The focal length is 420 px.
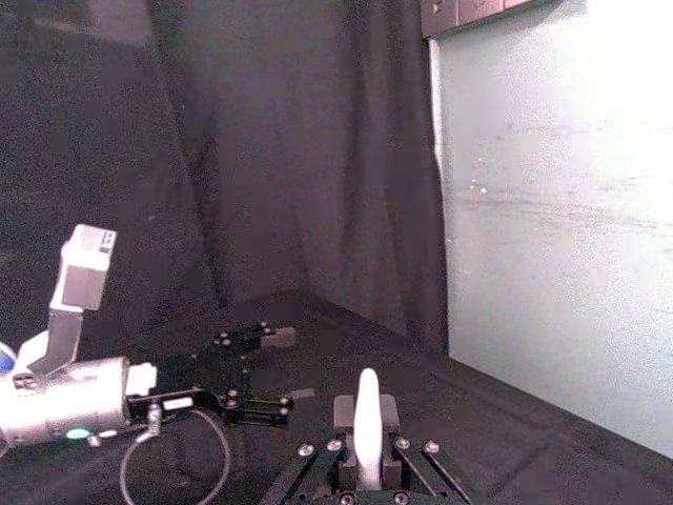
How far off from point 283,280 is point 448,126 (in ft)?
1.529

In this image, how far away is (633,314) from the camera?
2.096 feet

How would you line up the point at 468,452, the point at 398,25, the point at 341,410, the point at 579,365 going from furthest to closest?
the point at 398,25
the point at 579,365
the point at 468,452
the point at 341,410

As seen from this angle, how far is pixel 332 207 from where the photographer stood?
863mm

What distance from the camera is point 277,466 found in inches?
16.13

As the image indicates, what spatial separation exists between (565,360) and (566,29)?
0.552 meters

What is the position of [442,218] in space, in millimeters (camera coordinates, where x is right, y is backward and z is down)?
(224, -872, -74)

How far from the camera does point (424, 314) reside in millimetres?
925

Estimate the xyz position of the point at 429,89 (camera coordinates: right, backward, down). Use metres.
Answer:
(0.187, -0.823, -0.326)

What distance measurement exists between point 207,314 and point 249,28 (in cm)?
52.9

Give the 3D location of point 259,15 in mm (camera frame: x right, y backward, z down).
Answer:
(-133, -714, -414)

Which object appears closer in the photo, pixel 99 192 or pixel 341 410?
pixel 341 410

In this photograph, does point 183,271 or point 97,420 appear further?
point 183,271

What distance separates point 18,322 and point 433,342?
793 mm

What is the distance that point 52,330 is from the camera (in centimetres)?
27.5

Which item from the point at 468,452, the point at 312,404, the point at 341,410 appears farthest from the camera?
the point at 312,404

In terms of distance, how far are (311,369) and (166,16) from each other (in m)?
0.595

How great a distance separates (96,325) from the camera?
2.350ft

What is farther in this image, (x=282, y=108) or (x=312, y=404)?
(x=282, y=108)

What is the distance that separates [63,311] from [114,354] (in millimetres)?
491

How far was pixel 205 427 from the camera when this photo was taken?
0.467 m

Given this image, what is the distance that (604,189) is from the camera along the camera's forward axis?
2.077 ft

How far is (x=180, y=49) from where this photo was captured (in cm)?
67.6
